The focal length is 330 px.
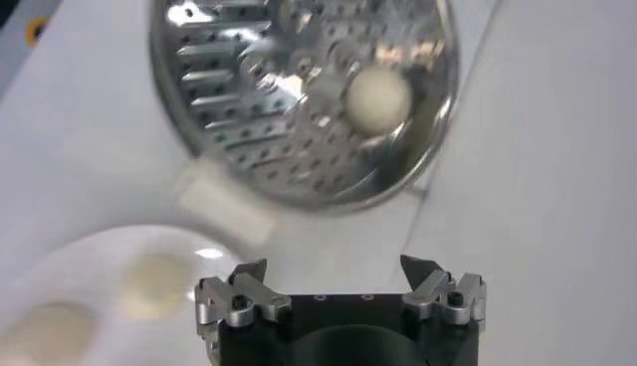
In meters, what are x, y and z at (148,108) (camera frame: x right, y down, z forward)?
(-0.220, -0.103, 0.417)

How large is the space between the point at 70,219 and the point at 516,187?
79.9cm

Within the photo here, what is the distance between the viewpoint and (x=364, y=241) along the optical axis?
1.835 ft

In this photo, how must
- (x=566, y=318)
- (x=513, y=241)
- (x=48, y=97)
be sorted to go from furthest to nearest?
(x=566, y=318)
(x=513, y=241)
(x=48, y=97)

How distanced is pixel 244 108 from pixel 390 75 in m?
0.157

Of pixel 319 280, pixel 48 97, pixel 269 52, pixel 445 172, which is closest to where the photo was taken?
pixel 269 52

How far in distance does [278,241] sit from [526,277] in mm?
592

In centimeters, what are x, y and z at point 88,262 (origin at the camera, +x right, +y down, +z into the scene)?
(-27.1, 8.5, 37.8)

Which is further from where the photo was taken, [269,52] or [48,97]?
[48,97]

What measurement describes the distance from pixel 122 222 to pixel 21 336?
15.3 cm

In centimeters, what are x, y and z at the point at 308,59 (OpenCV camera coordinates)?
(-1.4, -13.8, 34.8)

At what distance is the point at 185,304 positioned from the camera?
1.437 ft

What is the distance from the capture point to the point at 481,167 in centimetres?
66.9

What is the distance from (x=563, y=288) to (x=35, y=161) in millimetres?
1039

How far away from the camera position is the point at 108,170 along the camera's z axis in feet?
1.312

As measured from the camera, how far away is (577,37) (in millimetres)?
716

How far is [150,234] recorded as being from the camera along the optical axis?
0.396 meters

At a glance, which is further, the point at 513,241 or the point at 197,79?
the point at 513,241

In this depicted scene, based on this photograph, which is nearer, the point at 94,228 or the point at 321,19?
the point at 321,19

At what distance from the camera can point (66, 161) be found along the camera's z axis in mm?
382

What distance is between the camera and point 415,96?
0.362m

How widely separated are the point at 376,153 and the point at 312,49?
0.133 m

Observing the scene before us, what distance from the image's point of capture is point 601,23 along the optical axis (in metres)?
0.738
